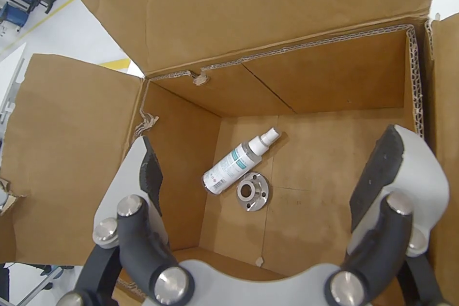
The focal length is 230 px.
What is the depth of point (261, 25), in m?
0.18
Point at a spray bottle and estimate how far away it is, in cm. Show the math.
Pixel: (244, 158)
Endpoints: (207, 188), (277, 130)
Apparent size = √((277 - 207)² + (188 - 130)²) = 91 px
Real size ≈ 13.6 cm
Depth = focal length × real size / apparent size = 230 × 13.6 / 91 = 34.4 cm
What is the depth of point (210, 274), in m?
0.06
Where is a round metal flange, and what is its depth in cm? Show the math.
Pixel: (252, 188)
Endpoints: (252, 172), (252, 211)
Apparent size = 211 - 172 = 39 px
Real size ≈ 5.5 cm
Depth = focal length × real size / apparent size = 230 × 5.5 / 39 = 32.4 cm
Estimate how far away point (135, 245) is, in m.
0.07
